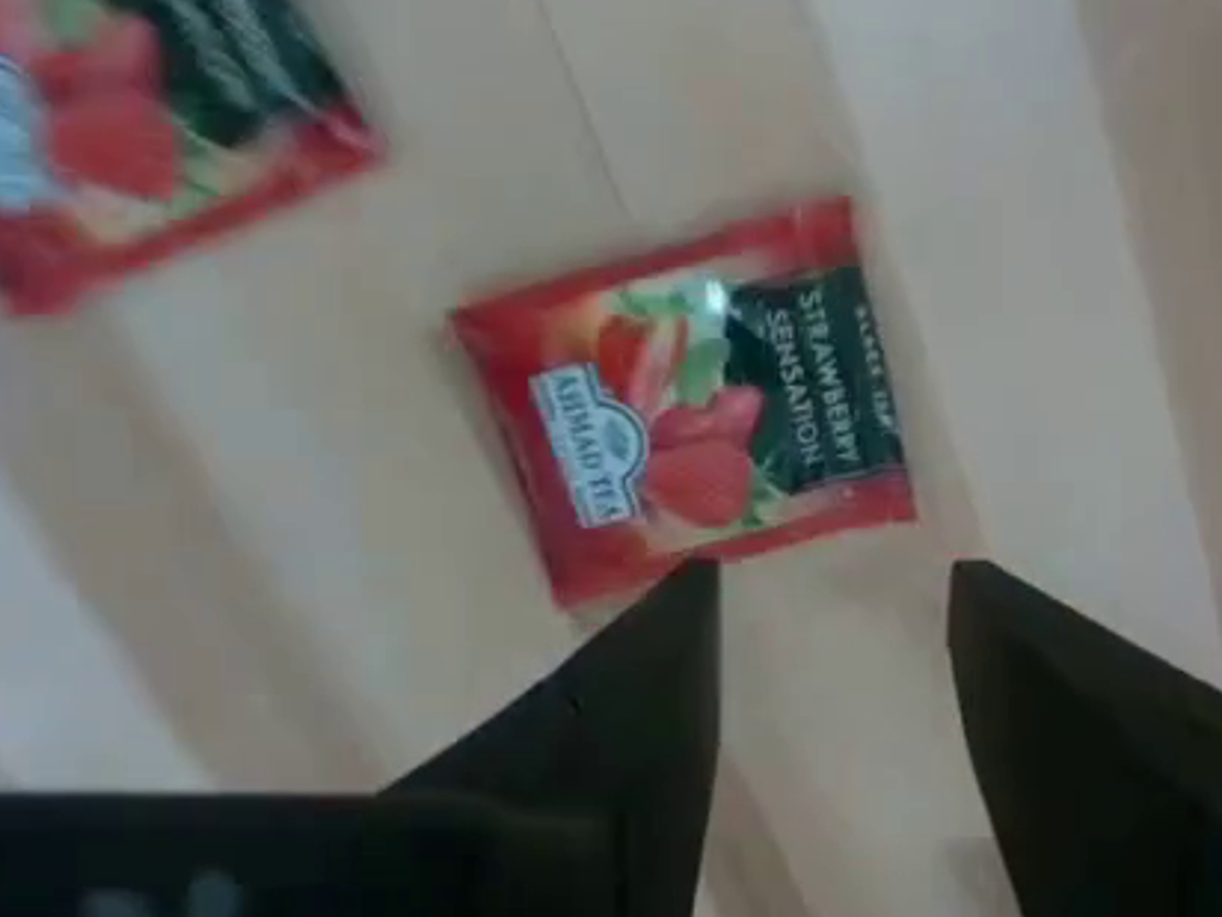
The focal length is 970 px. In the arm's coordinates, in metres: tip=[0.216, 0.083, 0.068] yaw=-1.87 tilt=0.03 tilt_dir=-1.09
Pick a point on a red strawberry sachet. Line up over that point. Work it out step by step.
Red strawberry sachet: pixel (686, 363)
Spot straight below the gripper: (794, 388)
Error right in the picture ≈ -0.020 m
Error up in the picture ≈ 0.004 m
Picture right, in the arm's axes = (cos(yaw), sin(yaw)) = (cos(-1.87), sin(-1.87)) = (-0.295, -0.956)
Picture up, in the arm's axes = (-sin(yaw), cos(yaw)) = (0.956, -0.295)
Move = error right × picture right + error up × picture up = -0.020 × (-0.295, -0.956) + 0.004 × (0.956, -0.295) = (0.010, 0.018) m
New position = tip + move = (0.216, 0.083) + (0.010, 0.018) = (0.226, 0.101) m
Length of the move = √(0.010² + 0.018²) = 0.021 m
Lined up before moving (within 0.02 m)? 0.021 ≥ 0.02, so no
